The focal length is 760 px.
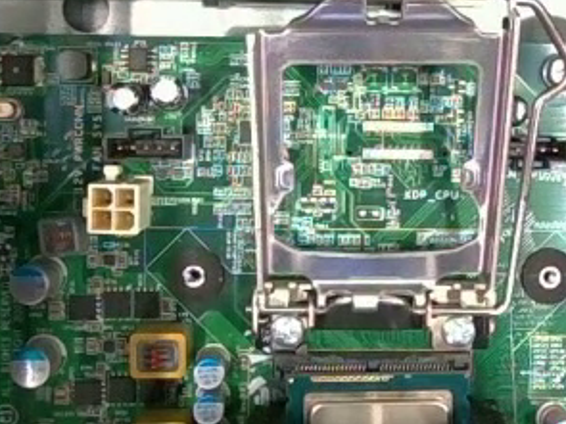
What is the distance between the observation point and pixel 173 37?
156 mm

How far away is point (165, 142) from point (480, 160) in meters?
0.064

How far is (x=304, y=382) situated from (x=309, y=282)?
20mm

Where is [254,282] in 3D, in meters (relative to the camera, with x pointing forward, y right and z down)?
(0.162, -0.006, 0.015)

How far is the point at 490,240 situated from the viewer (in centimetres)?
15.2

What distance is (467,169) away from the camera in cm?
14.8

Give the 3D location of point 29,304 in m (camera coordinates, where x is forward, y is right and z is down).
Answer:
(0.156, -0.050, 0.018)

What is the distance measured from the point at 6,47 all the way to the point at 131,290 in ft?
0.185

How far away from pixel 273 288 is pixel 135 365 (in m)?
0.032

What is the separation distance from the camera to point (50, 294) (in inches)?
6.23

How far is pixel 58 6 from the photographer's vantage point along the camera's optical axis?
0.537ft

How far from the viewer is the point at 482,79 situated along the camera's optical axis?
0.138 meters

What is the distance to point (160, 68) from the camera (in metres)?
0.157

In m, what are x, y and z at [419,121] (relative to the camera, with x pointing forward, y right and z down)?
(0.158, 0.029, -0.019)

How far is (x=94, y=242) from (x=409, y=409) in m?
0.073

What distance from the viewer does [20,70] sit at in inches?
6.20

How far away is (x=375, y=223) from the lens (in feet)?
0.526

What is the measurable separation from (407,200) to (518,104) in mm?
30
